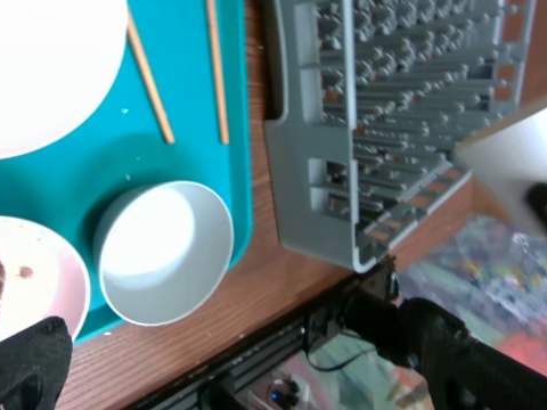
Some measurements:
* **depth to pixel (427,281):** 1.04 m
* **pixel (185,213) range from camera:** 0.34 m
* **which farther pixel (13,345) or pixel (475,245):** pixel (475,245)
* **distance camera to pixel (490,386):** 0.07 m
